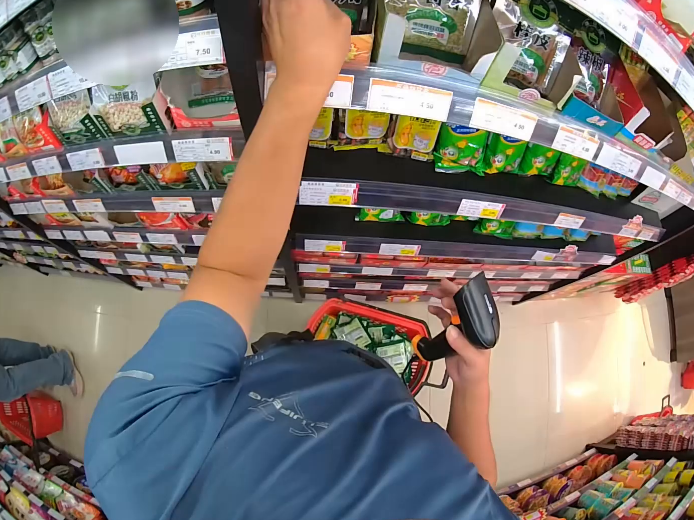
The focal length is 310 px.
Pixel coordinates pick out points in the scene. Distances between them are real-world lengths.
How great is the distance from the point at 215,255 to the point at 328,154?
322mm

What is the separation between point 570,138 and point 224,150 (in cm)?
48.6

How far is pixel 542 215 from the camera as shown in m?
0.73

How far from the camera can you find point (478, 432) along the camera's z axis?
14.95 inches

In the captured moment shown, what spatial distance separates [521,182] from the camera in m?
0.60

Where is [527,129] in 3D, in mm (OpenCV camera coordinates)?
(234, -166, 322)

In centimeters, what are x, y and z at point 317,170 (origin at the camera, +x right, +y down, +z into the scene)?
(-5.4, -16.5, 55.3)

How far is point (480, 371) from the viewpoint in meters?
0.37

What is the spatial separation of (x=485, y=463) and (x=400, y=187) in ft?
1.58

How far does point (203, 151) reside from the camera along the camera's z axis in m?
0.39

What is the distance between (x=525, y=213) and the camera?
0.73m

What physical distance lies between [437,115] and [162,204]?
0.53 m

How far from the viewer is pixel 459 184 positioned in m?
0.62

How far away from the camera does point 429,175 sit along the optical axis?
1.898ft

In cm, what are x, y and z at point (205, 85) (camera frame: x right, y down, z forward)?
(-21.1, -25.7, 37.0)

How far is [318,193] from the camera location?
0.51 meters

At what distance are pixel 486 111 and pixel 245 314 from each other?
0.36 metres

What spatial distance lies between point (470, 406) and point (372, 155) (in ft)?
1.50
